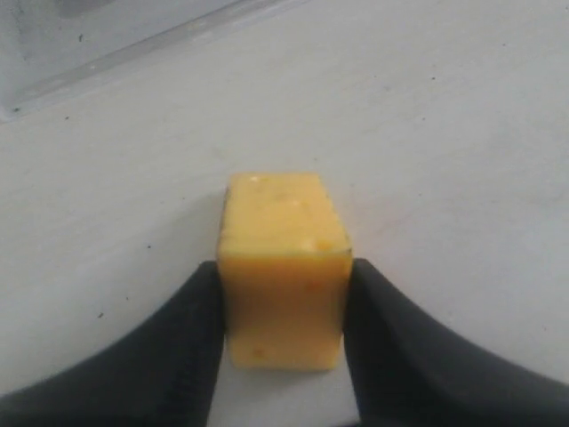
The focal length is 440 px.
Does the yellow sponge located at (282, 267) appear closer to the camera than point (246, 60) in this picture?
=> yes
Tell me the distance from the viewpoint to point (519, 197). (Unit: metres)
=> Approximately 0.158 m.
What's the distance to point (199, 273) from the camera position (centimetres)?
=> Roughly 10.8 cm.
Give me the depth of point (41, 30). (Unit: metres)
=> 0.202 m, roughly.
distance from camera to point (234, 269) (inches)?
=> It's 4.2 in away.
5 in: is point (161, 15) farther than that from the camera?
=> yes
